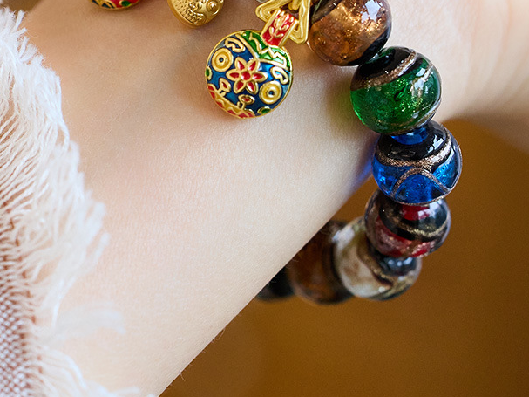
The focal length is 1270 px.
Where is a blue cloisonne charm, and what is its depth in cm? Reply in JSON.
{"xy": [248, 74], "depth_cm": 16.2}
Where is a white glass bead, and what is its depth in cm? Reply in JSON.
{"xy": [369, 265], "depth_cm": 18.7}
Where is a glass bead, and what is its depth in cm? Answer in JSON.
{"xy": [396, 91], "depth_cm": 16.5}
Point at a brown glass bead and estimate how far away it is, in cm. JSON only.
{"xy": [349, 22], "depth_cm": 16.5}
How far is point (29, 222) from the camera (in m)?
0.155
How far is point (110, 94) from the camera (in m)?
0.169
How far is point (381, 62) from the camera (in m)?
0.168
